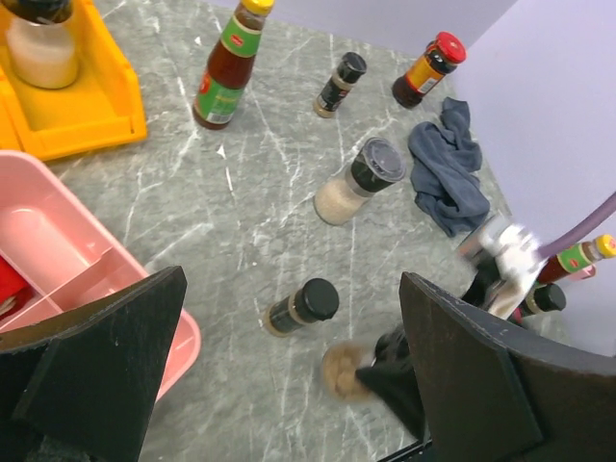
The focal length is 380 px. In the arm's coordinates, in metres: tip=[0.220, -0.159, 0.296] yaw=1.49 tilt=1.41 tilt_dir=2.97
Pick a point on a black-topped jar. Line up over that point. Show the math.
Black-topped jar: pixel (377, 167)
Spot straight below the gripper: (181, 358)
Gap right in the picture: about 0.175 m
Gap up in the picture: about 0.221 m
Picture right, in the arm's axes = (cos(yaw), sin(yaw)) = (cos(1.49), sin(1.49)) = (0.081, 0.997)
Picture up, in the arm's axes = (-sin(yaw), cos(yaw)) = (-0.997, 0.081)
Move = gap right * picture right + gap up * picture up = 0.175 * (0.081, 0.997) + 0.221 * (-0.997, 0.081) = (-0.206, 0.192) m
Goal = tip + move = (0.220, -0.159) + (-0.206, 0.192) = (0.014, 0.033) m
Distance to move = sqrt((-0.206)^2 + 0.192^2) = 0.282 m
Lined up before moving (within 0.02 m)? 0.282 >= 0.02, so no
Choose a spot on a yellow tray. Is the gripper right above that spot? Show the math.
Yellow tray: pixel (110, 122)
Spot straight below the gripper: (181, 358)
Gap right in the picture: about -0.108 m
Gap up in the picture: about 0.236 m
Picture right, in the arm's axes = (cos(yaw), sin(yaw)) = (cos(1.49), sin(1.49)) = (0.081, 0.997)
Picture up, in the arm's axes = (-sin(yaw), cos(yaw)) = (-0.997, 0.081)
Move = gap right * picture right + gap up * picture up = -0.108 * (0.081, 0.997) + 0.236 * (-0.997, 0.081) = (-0.244, -0.089) m
Goal = tip + move = (0.220, -0.159) + (-0.244, -0.089) = (-0.024, -0.248) m
Distance to move = sqrt((-0.244)^2 + (-0.089)^2) = 0.260 m
Lined up (within 0.02 m)? 0.260 >= 0.02, so no
